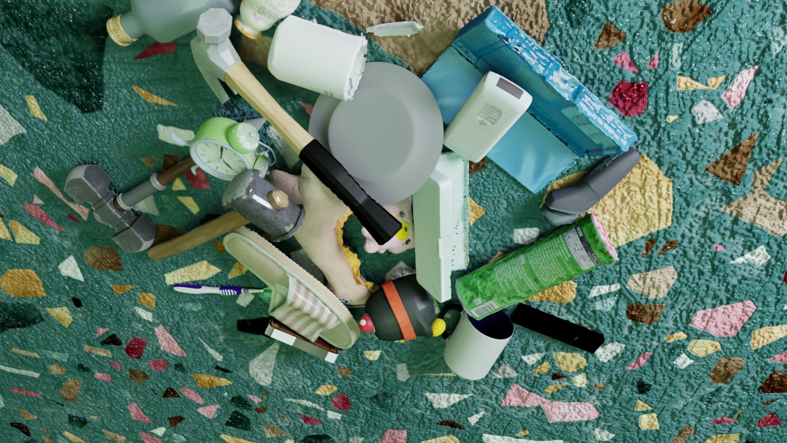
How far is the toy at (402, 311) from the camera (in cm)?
85.3
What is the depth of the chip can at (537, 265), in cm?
80.4
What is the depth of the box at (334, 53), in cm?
65.4
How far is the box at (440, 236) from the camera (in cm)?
78.0
